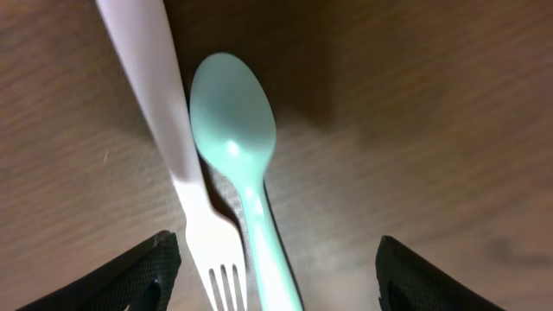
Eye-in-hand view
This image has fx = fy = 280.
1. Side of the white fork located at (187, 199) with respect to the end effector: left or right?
Left, as far as I can tell.
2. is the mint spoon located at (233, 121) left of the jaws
Yes
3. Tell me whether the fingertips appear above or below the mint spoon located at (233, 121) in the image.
In the image, the fingertips are below the mint spoon located at (233, 121).
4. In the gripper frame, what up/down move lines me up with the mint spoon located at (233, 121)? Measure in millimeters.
You'd move 37 mm up.
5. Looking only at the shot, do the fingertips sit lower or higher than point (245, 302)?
In the shot, the fingertips appear higher than point (245, 302).
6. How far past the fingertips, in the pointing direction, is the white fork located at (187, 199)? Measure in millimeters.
About 31 mm along the axis.
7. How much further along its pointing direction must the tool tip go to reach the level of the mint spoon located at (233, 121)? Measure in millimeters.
34 mm more.
